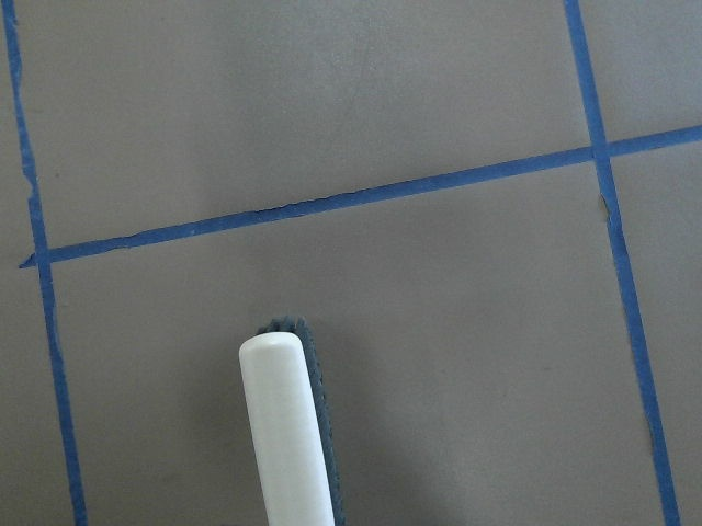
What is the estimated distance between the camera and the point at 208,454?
1.176ft

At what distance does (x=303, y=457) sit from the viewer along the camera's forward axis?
0.972 feet

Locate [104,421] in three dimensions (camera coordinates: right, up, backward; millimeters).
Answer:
(-178, -115, -365)

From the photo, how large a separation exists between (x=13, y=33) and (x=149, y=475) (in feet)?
1.122

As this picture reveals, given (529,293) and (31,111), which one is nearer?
(529,293)

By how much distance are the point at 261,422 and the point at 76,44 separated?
0.306m

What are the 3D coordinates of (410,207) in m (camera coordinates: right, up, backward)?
(0.041, 0.037, -0.353)

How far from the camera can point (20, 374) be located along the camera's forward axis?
1.214 feet

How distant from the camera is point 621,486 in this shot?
33.7 cm

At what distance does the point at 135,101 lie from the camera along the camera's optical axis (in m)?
0.369

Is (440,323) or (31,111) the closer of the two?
(440,323)

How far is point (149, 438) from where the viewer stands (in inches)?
14.25

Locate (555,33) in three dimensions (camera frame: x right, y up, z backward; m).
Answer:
(0.140, 0.157, -0.349)

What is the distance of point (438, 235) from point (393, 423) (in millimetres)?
134

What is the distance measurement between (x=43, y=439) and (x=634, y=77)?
489mm

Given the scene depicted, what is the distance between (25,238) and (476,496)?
37.1cm

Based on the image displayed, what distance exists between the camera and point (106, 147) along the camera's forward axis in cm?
37.0

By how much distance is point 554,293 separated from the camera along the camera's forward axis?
0.344 meters

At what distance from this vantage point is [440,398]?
1.141ft

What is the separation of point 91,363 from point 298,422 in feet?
0.567

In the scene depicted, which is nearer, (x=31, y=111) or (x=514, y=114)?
(x=514, y=114)
